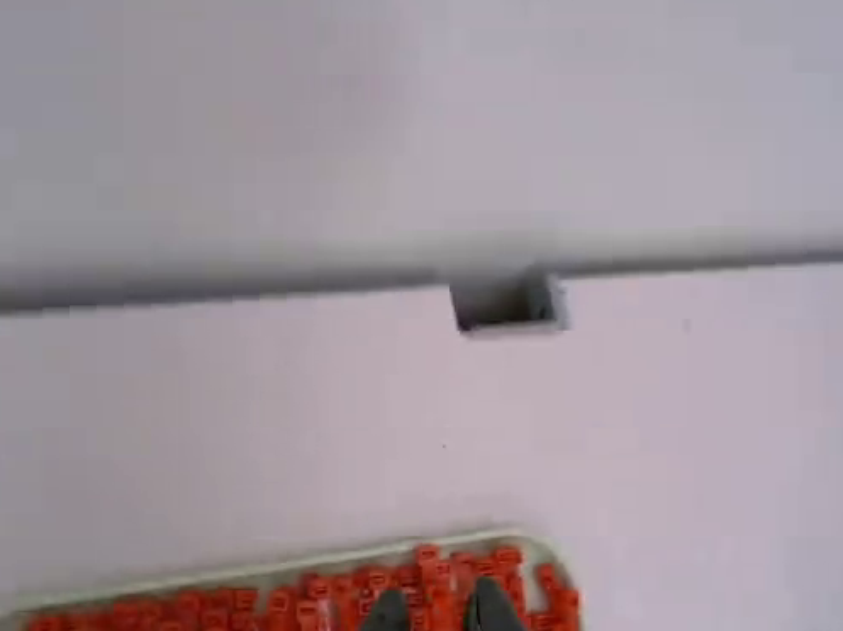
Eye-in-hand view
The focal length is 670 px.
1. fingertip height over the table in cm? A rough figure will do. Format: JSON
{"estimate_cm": 22}
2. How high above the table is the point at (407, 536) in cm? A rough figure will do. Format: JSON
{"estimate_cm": 0}
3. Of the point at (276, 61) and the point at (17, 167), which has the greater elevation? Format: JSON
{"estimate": "point at (276, 61)"}
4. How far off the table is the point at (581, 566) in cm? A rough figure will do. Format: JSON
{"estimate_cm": 0}
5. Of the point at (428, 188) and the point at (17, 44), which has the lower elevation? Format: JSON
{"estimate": "point at (428, 188)"}
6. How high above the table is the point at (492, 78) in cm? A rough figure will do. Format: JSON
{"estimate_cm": 14}
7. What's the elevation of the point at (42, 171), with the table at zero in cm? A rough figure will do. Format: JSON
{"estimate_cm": 8}
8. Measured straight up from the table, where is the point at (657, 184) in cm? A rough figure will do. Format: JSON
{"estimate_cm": 7}
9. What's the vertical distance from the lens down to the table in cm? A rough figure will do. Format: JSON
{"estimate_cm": 32}
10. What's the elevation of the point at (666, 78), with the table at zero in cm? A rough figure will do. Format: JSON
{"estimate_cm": 14}
